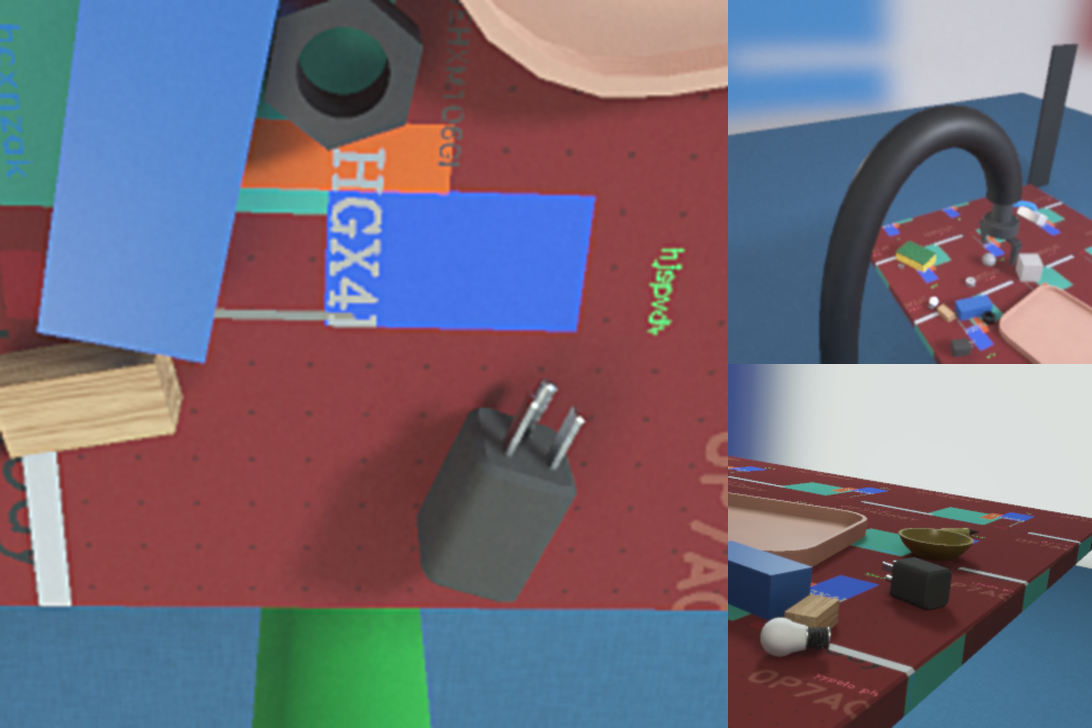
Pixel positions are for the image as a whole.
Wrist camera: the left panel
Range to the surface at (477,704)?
170.8 centimeters.
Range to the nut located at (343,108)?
27.9 centimeters.
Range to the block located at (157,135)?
25.9 centimeters.
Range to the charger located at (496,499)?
31.2 centimeters.
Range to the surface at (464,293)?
31.7 centimeters.
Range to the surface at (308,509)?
35.2 centimeters.
